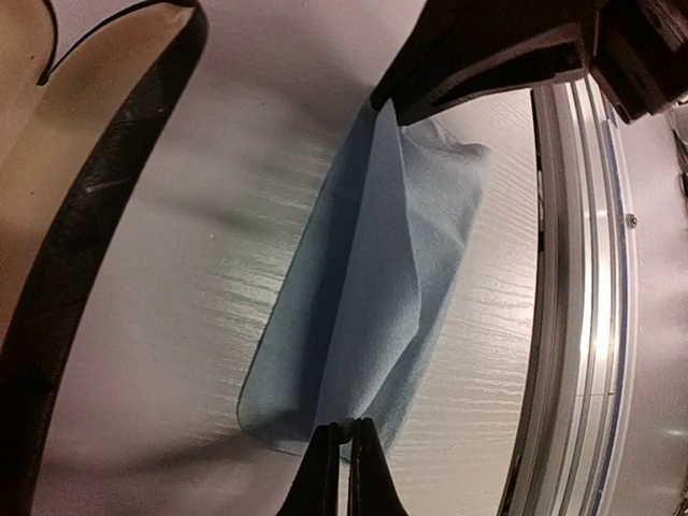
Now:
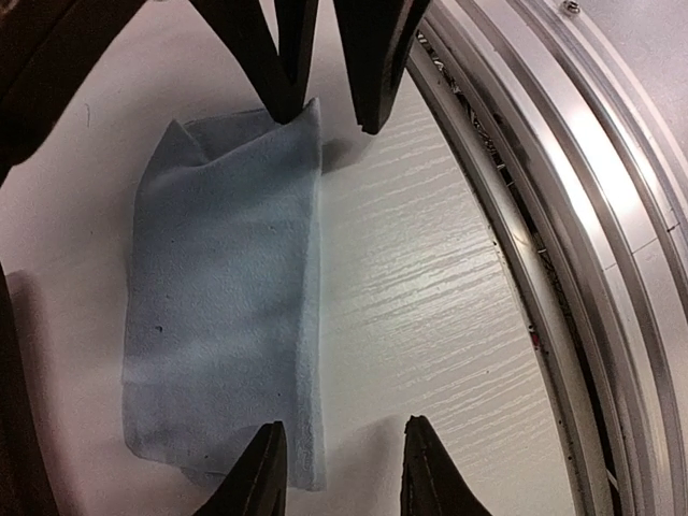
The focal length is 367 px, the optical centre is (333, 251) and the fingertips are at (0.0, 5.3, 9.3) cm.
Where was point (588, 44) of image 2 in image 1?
[629, 255]
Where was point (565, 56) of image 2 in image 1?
[615, 253]
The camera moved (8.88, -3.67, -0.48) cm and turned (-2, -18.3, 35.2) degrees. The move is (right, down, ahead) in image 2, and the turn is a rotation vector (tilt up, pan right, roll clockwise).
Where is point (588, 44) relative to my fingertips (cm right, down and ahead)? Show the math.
Same point in image 1: (629, 255)
Lens distortion: too large to triangulate
Depth ≈ 13.2 cm
Right of the camera ≈ 12.7 cm
Down from the camera ≈ -10.3 cm
From the fingertips = (right, down, depth) − fingertips = (12.7, -10.3, 13.2) − (0.0, 5.3, 9.3) = (12.7, -15.6, 3.9) cm
Between the fingers? no
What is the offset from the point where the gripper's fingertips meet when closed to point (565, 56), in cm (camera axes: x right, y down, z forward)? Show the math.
Same point in image 1: (615, 253)
Lens distortion: too large to triangulate
Depth ≈ 13.2 cm
Right of the camera ≈ 10.9 cm
Down from the camera ≈ -9.2 cm
From the fingertips = (right, down, depth) − fingertips = (10.9, -9.2, 13.2) − (0.0, 5.3, 9.3) = (10.9, -14.5, 3.9) cm
Between the fingers? no
